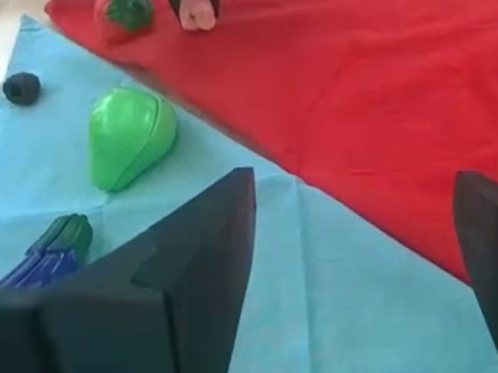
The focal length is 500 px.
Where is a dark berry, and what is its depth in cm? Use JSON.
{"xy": [20, 86], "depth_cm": 35.4}
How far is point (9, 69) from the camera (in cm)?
39.4
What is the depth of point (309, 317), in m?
0.223
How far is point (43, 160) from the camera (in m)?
0.318
